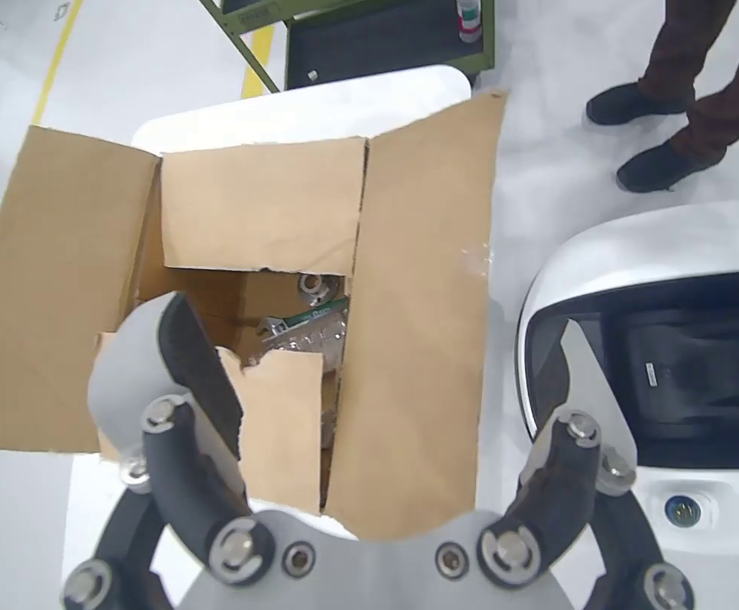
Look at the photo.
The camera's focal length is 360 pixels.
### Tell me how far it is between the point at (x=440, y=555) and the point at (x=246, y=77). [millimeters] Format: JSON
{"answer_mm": 1787}

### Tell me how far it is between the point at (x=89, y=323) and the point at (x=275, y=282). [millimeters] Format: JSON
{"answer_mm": 214}

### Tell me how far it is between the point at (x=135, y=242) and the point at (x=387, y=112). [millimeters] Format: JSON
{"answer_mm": 358}

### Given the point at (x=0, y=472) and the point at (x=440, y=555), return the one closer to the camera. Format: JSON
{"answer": "point at (x=440, y=555)"}

